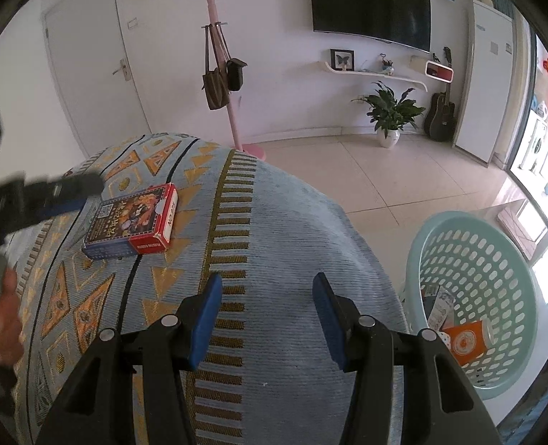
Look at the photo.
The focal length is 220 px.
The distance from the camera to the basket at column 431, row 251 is 28 cm.
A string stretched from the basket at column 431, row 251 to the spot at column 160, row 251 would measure 35 cm.
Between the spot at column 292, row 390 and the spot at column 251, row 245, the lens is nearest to the spot at column 292, row 390.
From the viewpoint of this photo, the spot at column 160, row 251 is 15 cm away.
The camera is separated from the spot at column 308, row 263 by 14 cm.
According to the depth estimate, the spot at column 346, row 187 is 130 cm from the camera.
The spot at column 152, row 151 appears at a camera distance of 25 cm.
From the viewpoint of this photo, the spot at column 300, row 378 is 9 cm away.
